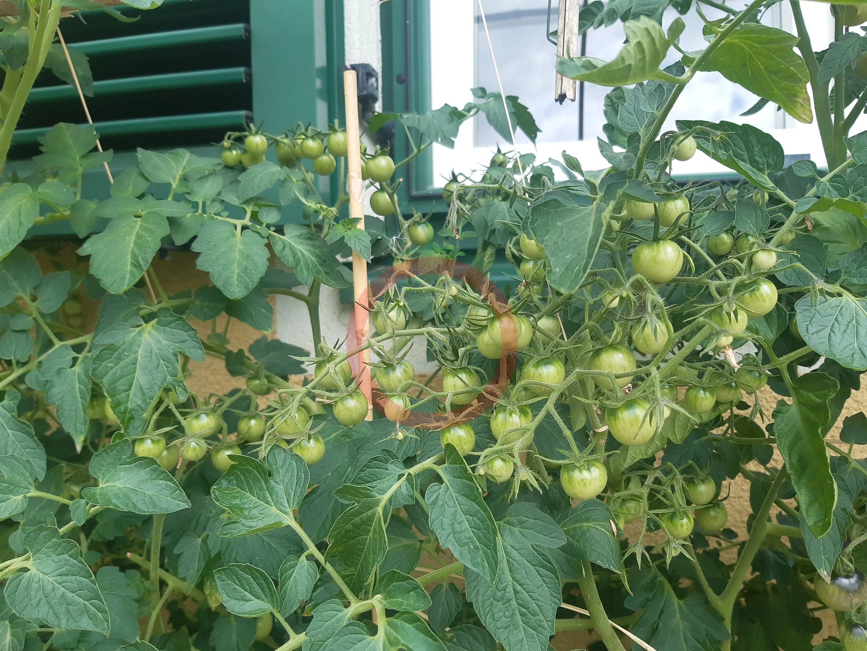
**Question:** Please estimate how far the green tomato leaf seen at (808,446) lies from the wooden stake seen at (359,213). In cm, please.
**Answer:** 35

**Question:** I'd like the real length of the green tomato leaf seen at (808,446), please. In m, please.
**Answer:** 0.12

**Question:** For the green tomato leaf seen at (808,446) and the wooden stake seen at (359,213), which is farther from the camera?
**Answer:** wooden stake

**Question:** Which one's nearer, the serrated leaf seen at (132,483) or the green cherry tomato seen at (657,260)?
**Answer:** green cherry tomato

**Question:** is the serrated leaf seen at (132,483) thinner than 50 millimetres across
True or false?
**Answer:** True

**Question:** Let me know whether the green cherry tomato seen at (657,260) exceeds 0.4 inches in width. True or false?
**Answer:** True

